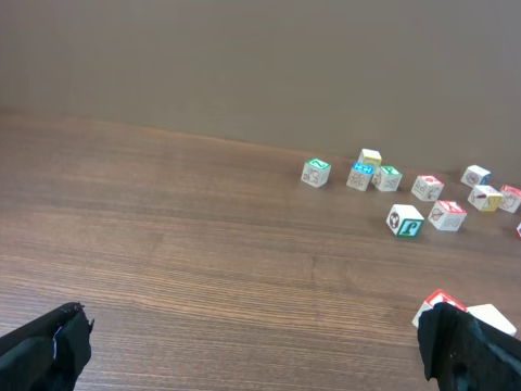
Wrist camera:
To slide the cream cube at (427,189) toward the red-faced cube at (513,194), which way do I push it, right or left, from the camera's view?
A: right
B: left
A: right
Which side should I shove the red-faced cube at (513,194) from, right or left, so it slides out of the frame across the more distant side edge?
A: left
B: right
B: right
